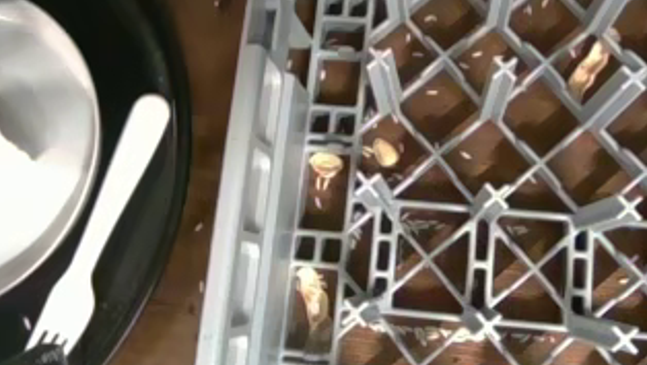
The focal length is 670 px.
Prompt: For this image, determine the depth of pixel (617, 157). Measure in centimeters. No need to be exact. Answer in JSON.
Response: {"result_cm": 34}

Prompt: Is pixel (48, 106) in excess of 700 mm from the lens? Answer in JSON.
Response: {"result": false}

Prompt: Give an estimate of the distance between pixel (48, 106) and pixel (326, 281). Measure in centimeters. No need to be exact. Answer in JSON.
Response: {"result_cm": 19}

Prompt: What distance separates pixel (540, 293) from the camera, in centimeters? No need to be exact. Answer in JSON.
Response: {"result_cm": 34}

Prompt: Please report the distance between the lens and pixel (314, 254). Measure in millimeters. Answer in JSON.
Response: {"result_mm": 351}

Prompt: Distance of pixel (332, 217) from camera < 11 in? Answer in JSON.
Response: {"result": false}

